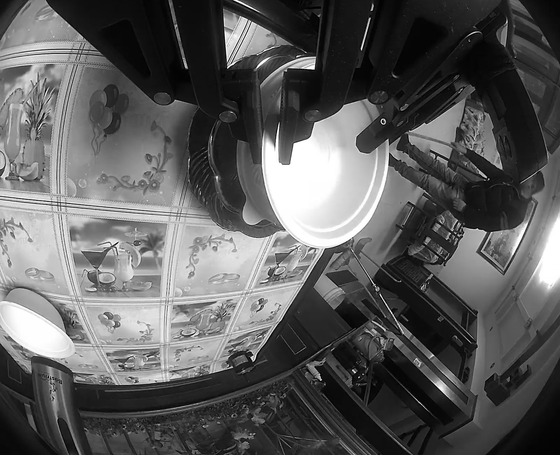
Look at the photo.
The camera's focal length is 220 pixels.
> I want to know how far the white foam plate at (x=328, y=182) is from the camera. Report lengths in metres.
0.187
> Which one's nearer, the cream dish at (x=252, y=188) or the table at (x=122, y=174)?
cream dish
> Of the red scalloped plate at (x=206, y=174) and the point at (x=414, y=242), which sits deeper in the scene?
point at (x=414, y=242)
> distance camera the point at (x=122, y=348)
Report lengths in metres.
0.275
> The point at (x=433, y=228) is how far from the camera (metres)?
2.319
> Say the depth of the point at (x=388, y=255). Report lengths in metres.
3.293
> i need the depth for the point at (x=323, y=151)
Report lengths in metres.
0.182
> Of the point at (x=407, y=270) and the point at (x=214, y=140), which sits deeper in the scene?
point at (x=407, y=270)
